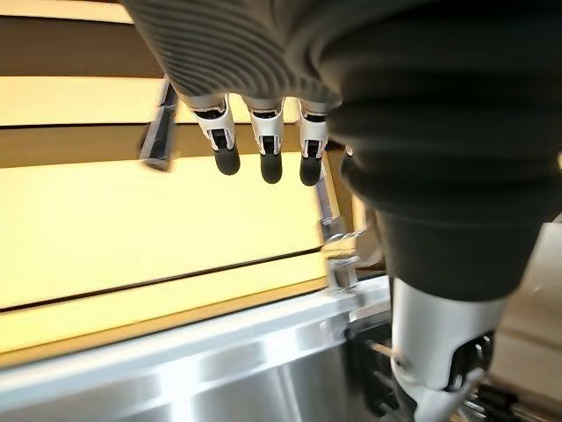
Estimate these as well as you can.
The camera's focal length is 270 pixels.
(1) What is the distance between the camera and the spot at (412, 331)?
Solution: About 87 millimetres.
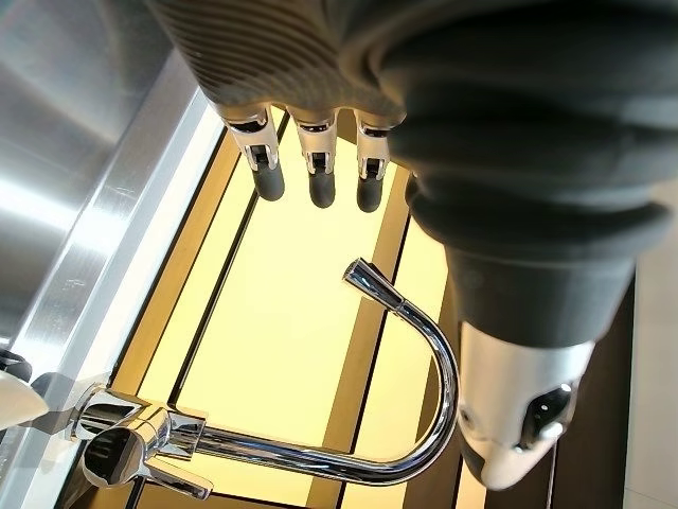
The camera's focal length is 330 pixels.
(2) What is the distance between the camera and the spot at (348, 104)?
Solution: About 93 millimetres.
